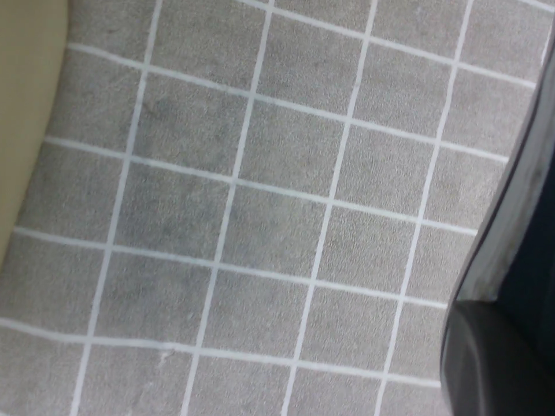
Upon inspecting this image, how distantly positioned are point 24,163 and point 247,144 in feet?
0.314

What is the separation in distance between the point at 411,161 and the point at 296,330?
103 mm

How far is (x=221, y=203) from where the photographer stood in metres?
0.247

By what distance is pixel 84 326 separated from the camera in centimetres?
23.5

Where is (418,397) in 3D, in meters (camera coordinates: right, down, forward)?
(0.074, 0.099, 0.274)

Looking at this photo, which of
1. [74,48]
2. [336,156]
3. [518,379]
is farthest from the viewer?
[336,156]

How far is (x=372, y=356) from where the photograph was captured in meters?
0.268

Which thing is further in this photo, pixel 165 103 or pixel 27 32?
pixel 165 103

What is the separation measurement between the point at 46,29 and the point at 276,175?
0.375 ft

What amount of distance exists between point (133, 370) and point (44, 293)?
53mm

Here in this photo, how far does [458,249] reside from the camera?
0.901 ft

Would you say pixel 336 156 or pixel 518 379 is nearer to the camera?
pixel 518 379

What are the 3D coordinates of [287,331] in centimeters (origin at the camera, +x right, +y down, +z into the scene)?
(0.5, 6.1, 25.7)

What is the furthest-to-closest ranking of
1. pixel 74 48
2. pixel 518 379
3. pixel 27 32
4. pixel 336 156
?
pixel 336 156
pixel 74 48
pixel 27 32
pixel 518 379

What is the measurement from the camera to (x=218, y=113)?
245 mm

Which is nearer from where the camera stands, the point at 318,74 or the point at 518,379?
the point at 518,379

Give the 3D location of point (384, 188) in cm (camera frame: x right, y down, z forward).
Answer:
(5.4, -1.0, 26.5)

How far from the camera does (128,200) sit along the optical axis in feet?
0.779

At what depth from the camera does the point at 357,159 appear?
0.261 m

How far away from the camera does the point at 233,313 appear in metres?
0.251

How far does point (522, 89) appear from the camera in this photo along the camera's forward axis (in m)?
0.277

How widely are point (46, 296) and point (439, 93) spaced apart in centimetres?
21.2

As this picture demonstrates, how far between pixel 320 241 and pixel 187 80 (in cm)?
9.9
